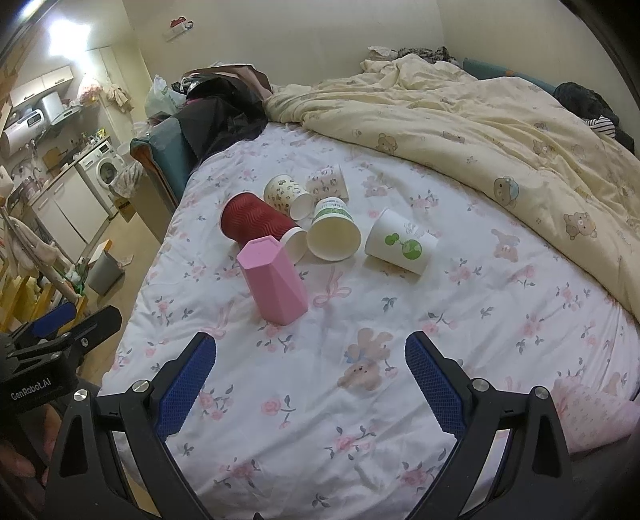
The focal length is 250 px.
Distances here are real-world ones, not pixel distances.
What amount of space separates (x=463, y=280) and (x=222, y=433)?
33.8 cm

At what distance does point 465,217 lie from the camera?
0.334 m

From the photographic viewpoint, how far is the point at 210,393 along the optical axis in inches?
9.60

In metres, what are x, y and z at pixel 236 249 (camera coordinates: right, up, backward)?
(-0.126, 0.027, -0.408)

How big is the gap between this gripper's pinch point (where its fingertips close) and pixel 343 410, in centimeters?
13.6

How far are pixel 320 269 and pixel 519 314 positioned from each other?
10.94 inches

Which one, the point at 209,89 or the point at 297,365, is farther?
the point at 209,89

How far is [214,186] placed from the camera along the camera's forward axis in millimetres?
569

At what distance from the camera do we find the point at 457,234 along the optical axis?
0.320 metres

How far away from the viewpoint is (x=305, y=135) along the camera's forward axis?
71.5cm

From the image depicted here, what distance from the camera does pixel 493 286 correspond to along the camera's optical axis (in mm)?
253

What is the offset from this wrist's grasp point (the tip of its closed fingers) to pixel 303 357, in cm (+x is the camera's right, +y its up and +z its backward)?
(-0.9, -6.6, -13.6)

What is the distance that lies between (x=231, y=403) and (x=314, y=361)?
107 mm

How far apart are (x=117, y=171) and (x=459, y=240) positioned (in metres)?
3.149

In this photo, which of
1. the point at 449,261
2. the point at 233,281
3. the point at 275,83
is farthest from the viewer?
the point at 275,83

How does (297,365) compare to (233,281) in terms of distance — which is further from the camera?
(233,281)

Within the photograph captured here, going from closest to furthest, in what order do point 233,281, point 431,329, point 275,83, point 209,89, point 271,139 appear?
point 431,329
point 233,281
point 271,139
point 209,89
point 275,83

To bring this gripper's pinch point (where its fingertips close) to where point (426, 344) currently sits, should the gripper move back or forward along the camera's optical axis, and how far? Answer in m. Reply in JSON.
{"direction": "back", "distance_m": 0.034}

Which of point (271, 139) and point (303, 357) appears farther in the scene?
point (271, 139)

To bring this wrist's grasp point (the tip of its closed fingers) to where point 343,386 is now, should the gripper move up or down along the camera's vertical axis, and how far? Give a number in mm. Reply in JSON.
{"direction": "down", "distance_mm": 86}

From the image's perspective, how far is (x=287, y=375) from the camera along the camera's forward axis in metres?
0.253

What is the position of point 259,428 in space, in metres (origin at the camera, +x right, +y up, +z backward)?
(-0.052, -0.167, -0.209)

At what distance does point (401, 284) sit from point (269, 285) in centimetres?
16.4

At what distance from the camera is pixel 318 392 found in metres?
0.230

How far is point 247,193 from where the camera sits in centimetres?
37.9

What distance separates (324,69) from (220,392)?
1683 mm

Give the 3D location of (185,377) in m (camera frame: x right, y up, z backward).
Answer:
(-0.048, -0.043, -0.079)
